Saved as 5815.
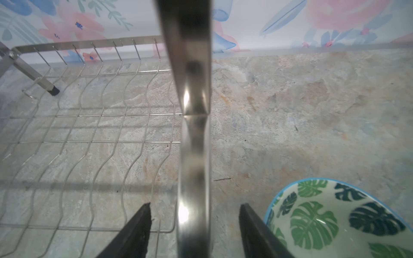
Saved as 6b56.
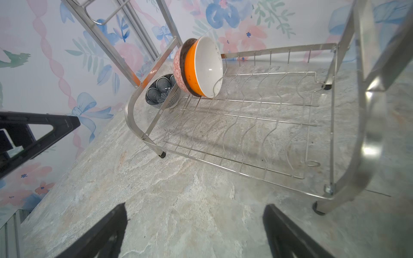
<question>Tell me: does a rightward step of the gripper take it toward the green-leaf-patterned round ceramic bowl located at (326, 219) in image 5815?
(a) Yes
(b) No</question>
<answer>a</answer>
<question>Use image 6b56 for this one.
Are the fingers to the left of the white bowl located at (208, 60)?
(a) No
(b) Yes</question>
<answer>b</answer>
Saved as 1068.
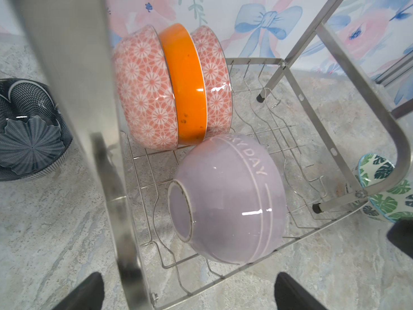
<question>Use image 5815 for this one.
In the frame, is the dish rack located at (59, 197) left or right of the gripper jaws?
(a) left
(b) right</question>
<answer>a</answer>
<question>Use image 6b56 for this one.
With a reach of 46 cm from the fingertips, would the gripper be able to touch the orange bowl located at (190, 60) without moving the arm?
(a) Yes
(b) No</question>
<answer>a</answer>
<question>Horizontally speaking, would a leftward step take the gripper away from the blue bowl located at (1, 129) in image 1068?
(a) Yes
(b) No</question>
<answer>b</answer>
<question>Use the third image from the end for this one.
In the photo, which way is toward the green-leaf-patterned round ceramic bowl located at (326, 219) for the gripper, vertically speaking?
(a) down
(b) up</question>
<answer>a</answer>
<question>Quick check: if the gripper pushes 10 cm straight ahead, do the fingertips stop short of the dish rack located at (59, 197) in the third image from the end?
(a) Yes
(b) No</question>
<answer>b</answer>
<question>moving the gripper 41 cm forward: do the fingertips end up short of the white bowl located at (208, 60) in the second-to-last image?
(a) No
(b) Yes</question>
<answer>a</answer>
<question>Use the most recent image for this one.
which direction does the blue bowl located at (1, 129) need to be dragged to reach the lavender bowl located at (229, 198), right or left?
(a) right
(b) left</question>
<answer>a</answer>
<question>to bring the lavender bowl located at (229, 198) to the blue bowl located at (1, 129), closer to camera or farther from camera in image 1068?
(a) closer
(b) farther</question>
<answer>b</answer>
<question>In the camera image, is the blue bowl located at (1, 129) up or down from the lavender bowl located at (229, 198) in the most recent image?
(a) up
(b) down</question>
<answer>a</answer>
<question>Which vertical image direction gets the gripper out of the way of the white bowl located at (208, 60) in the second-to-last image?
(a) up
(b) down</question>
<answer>b</answer>
